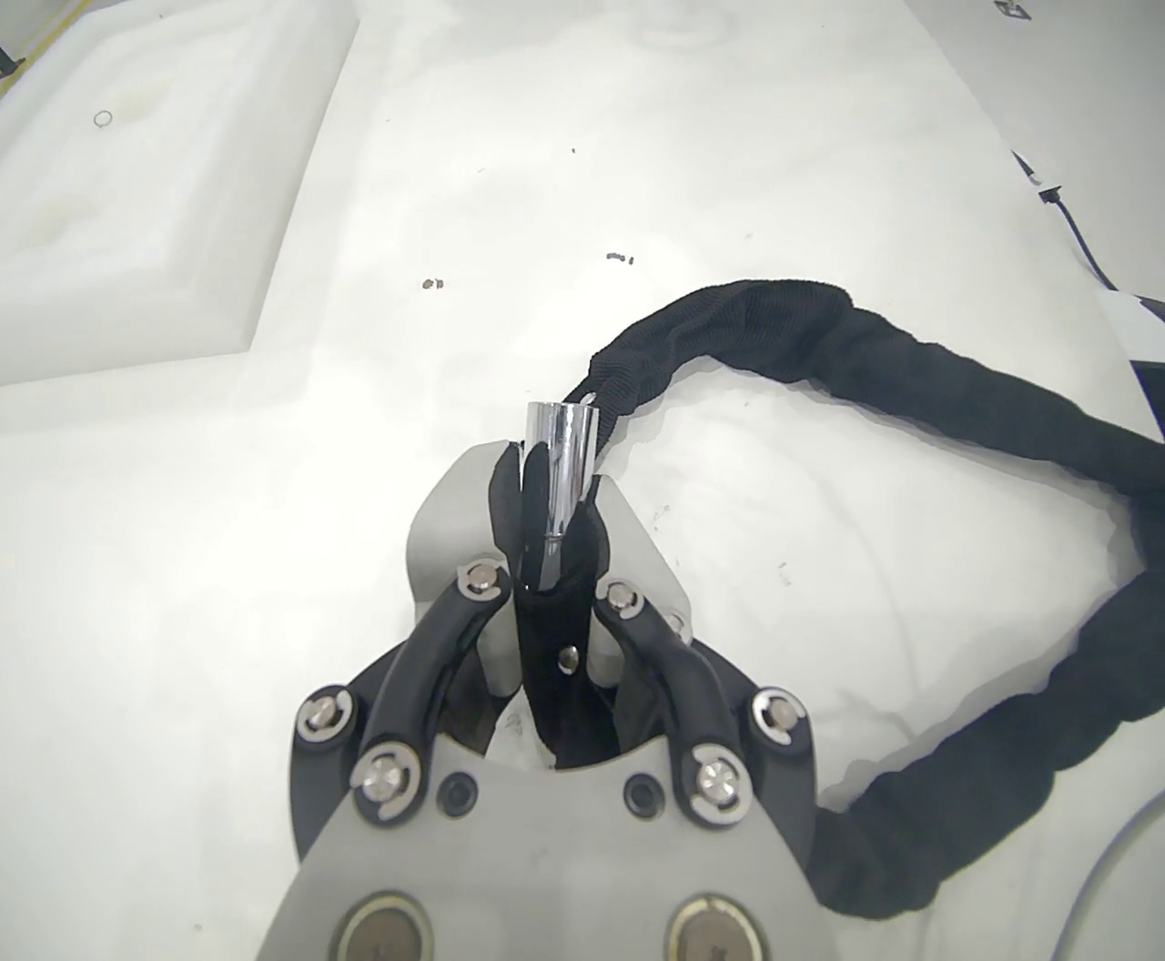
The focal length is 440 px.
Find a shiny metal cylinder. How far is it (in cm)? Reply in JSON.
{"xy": [560, 431], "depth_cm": 11.5}
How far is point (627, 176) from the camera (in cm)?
20.2
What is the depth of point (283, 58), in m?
0.210
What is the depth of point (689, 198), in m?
0.194
